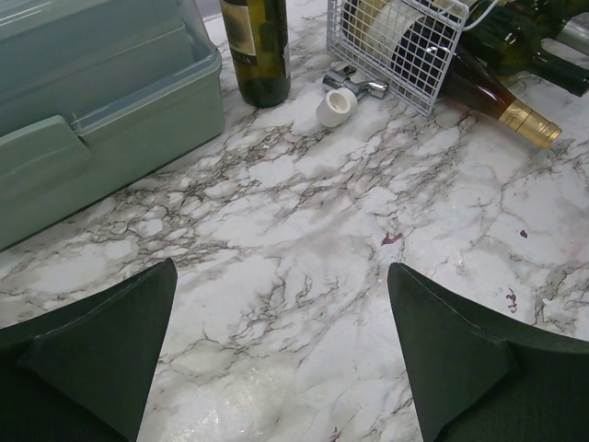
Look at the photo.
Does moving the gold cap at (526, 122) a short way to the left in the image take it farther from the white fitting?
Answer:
No
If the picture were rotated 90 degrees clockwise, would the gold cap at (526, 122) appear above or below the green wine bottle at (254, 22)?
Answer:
Below
